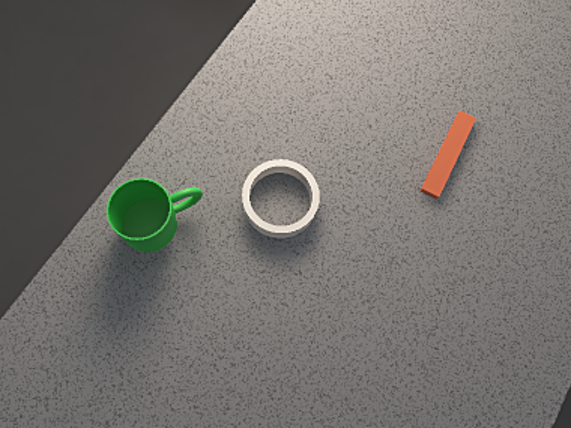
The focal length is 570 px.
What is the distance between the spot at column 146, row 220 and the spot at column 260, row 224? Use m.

approximately 0.139 m

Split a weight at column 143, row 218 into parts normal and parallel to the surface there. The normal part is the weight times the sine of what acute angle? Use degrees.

approximately 90 degrees

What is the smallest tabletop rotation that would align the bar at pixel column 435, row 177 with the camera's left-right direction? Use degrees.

approximately 62 degrees

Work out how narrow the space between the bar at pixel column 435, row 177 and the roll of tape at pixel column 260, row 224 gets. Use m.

approximately 0.130 m

